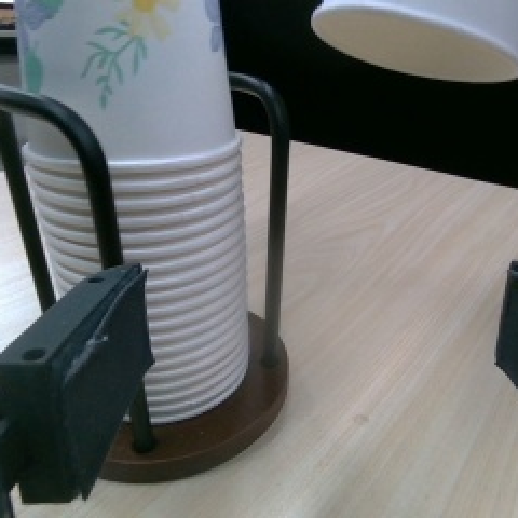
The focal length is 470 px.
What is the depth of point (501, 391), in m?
0.218
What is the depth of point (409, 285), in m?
0.300
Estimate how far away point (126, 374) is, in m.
0.085
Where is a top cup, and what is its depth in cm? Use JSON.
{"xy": [124, 59], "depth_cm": 12.5}
